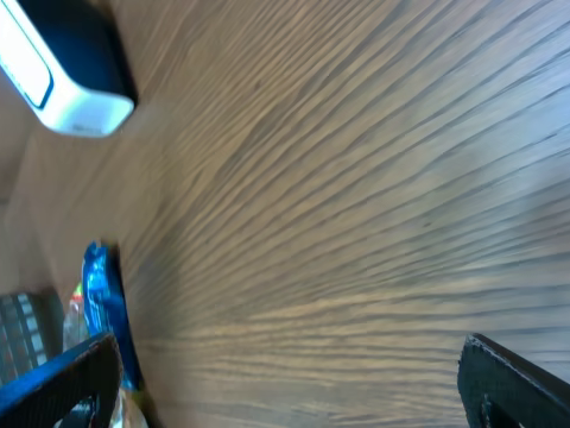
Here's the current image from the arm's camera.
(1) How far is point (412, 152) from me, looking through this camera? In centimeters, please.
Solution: around 17.9 cm
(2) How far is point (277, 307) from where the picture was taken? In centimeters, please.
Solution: around 27.1 cm
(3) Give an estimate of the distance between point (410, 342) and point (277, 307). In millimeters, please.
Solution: around 100 mm
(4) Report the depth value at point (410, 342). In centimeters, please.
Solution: around 20.0 cm
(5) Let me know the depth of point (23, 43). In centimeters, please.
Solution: around 31.5 cm
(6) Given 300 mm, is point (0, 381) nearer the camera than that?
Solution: no
